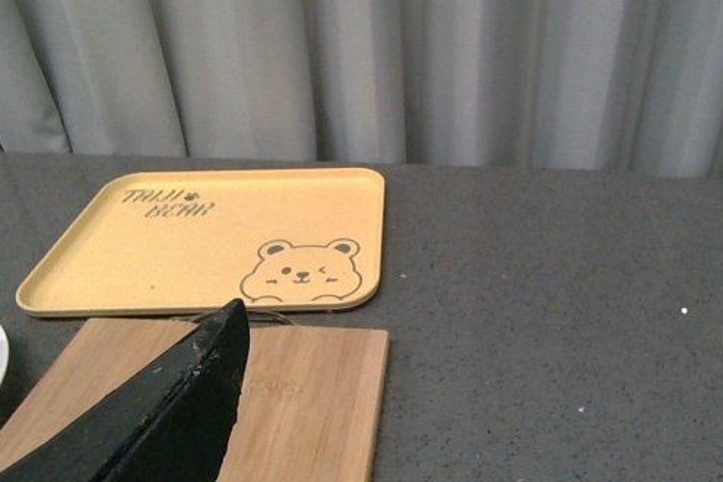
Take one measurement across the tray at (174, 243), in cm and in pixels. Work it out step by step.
Actual span ≈ 31.6 cm
Edges: (54, 246), (380, 237)
Span in the image = sqrt((380 - 54)^2 + (246 - 237)^2) = 326 px
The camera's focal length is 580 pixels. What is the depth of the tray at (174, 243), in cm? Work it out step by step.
Distance from the camera = focal length * actual span / span in the image = 580 * 31.6 / 326 = 56.2 cm
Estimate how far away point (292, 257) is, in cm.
55.3
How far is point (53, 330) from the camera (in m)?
0.474
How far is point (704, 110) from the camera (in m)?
0.666
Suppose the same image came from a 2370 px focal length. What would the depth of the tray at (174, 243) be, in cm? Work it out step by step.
Distance from the camera = focal length * actual span / span in the image = 2370 * 31.6 / 326 = 229.7 cm
